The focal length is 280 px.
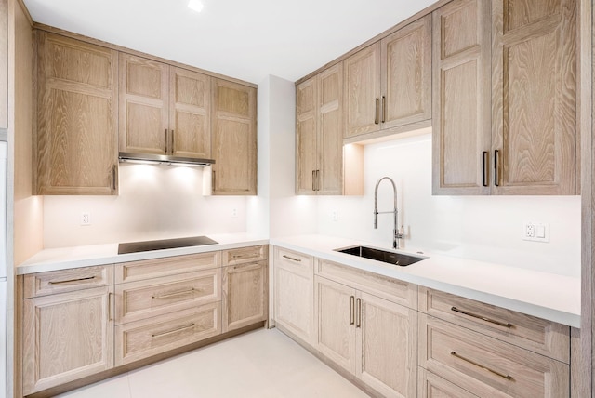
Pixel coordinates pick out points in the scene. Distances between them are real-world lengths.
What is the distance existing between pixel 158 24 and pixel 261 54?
2.61 feet

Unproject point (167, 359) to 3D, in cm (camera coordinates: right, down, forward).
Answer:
(-105, 130, 228)

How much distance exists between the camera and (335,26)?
201cm

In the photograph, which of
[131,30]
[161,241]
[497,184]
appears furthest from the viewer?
[161,241]

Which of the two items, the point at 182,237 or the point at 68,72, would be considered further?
the point at 182,237

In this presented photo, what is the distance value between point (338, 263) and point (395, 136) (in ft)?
3.48

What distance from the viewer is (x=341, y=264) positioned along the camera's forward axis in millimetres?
2031

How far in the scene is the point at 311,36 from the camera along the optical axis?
213 cm

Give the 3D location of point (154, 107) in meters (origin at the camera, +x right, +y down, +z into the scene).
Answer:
(-1.25, -0.80, 2.45)

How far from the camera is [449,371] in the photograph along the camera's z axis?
1422 millimetres

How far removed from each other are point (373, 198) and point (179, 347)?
2.08 metres

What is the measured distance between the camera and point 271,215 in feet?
9.18

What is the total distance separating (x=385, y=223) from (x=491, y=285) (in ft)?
3.63

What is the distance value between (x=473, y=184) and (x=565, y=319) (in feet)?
2.50

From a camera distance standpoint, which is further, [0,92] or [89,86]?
[89,86]

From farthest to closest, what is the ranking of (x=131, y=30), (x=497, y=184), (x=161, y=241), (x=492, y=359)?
(x=161, y=241) > (x=131, y=30) > (x=497, y=184) > (x=492, y=359)

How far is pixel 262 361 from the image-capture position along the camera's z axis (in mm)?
2264

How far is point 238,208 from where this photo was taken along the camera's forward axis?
3.20 meters

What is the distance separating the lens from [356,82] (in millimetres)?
2295

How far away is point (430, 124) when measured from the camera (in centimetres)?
179

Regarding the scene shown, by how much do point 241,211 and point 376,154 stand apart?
5.32 feet

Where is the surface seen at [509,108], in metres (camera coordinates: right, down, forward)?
(1.10, -0.47, 1.46)
